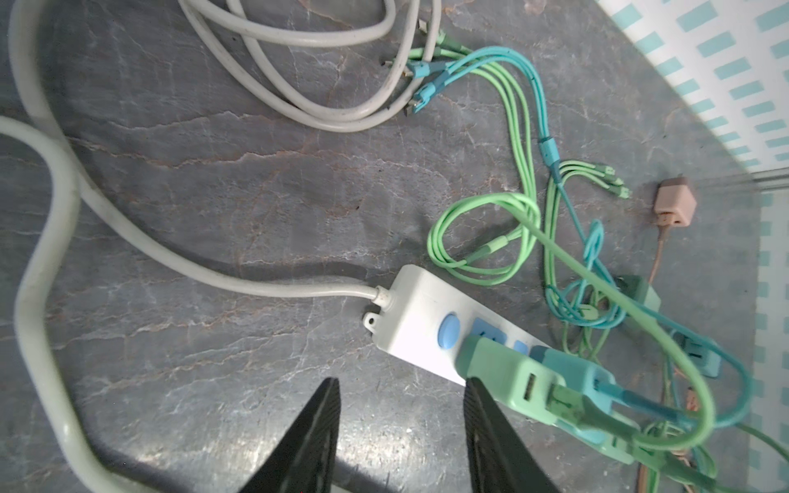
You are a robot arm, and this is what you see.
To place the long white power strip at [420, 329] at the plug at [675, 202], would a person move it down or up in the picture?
Up.

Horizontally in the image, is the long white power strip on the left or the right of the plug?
Left.

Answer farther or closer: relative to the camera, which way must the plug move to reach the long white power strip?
Closer.

